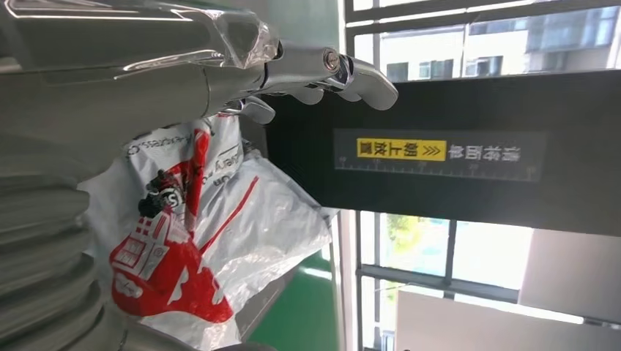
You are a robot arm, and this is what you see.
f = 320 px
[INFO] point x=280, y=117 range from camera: 39.1 cm
